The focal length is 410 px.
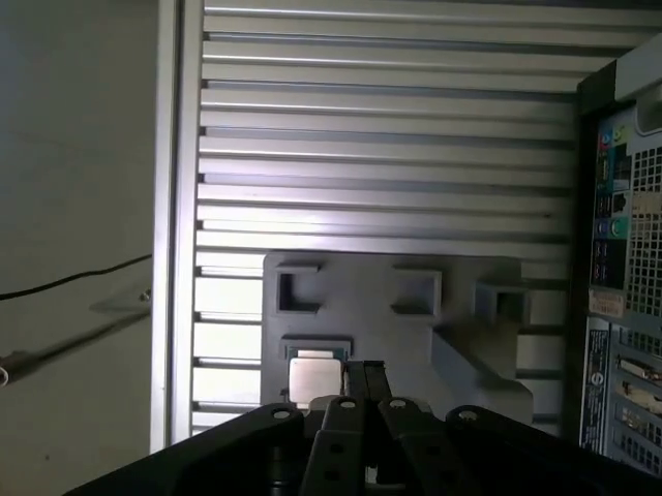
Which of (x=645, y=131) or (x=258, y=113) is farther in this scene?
(x=258, y=113)

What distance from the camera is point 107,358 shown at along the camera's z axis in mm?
1185

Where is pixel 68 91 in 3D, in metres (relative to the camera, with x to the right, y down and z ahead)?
(-0.755, -0.464, 1.159)

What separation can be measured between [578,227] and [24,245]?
1.379 m

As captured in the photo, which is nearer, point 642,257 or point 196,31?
point 642,257

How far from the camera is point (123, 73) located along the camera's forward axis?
3.793 feet

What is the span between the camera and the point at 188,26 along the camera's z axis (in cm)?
34.4

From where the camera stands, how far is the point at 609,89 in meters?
0.293

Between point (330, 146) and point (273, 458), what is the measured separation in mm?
281

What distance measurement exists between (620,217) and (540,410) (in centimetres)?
17.6

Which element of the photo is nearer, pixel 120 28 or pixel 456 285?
pixel 456 285

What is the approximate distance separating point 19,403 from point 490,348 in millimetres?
1409

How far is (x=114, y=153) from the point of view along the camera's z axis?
3.816ft

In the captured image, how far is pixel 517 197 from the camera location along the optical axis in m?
0.346

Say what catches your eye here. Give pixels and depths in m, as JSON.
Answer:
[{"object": "tray", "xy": [363, 310], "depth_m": 0.345}, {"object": "cpu", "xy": [312, 377], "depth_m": 0.331}]

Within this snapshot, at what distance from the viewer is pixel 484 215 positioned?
1.139 feet

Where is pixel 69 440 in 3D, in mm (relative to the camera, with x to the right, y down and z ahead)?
(-783, 562, 1208)

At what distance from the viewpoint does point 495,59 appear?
1.117 ft
